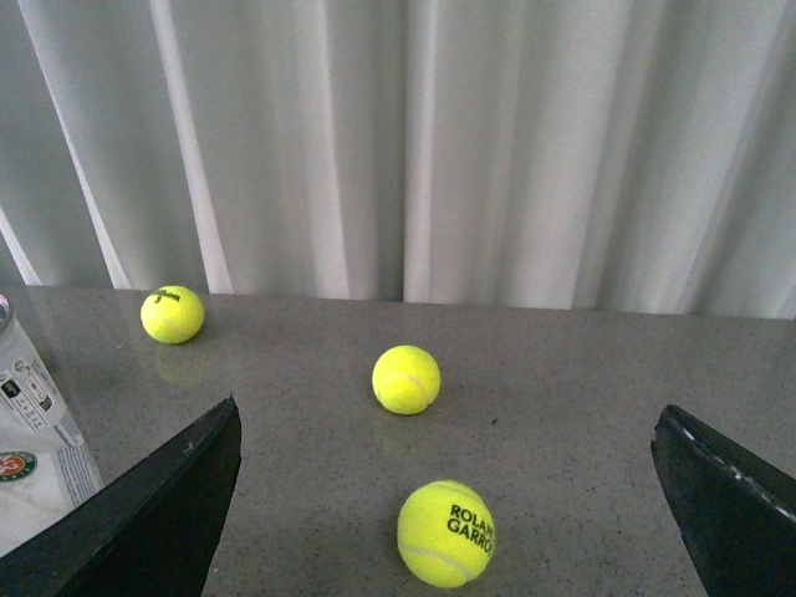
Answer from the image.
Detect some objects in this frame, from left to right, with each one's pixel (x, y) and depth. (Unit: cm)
1. yellow tennis ball: [173, 315], 57.0 cm
2. yellow tennis ball: [406, 379], 47.0 cm
3. yellow tennis ball: [447, 532], 31.2 cm

